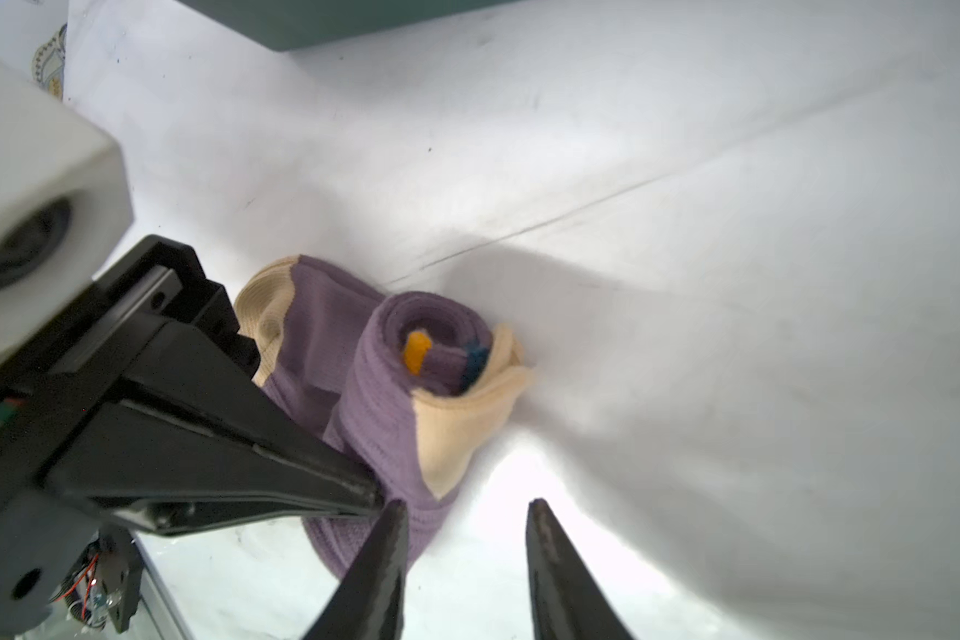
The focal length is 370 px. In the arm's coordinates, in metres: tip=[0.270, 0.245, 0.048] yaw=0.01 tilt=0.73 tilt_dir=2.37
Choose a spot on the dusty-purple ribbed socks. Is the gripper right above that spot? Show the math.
Dusty-purple ribbed socks: at (384, 398)
Where the gripper would land: (517, 469)
Error right in the picture ≈ -0.016 m
Error up in the picture ≈ 0.029 m
Picture right, in the arm's axes = (cos(yaw), sin(yaw)) = (cos(0.01), sin(0.01)) = (1.000, 0.010)
Picture up, in the arm's axes = (-sin(yaw), cos(yaw)) = (-0.010, 1.000)
Move = error right · picture right + error up · picture up = -0.016 · (1.000, 0.010) + 0.029 · (-0.010, 1.000) = (-0.016, 0.029) m
New position = tip + move = (0.270, 0.245) + (-0.016, 0.029) = (0.254, 0.274) m
Distance to move = √((-0.016)² + 0.029²) = 0.033 m
Lined up (within 0.02 m)? 0.033 ≥ 0.02, so no
